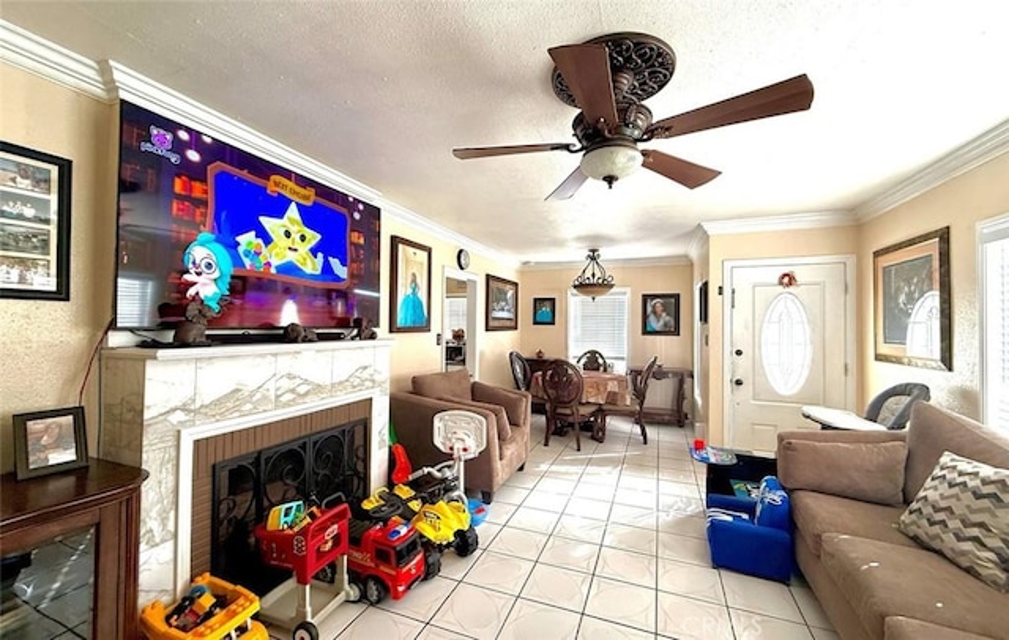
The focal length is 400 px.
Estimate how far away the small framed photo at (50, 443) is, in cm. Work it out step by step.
Opposite edges: (13, 442), (87, 442)
True span ≈ 26.3 cm
Span in the image = 87 - 13 = 74 px
Distance = focal length · true span / span in the image = 400 · 26.3 / 74 = 142.2 cm
